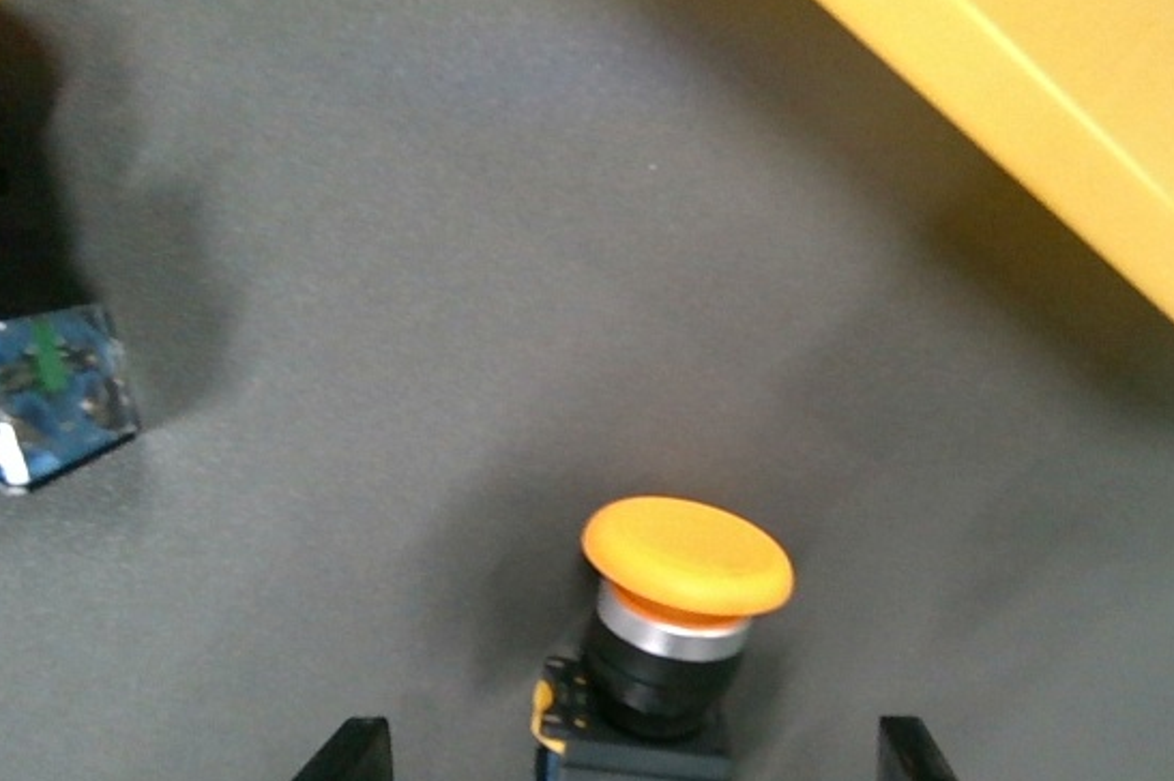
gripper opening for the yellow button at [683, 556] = 3.8 cm
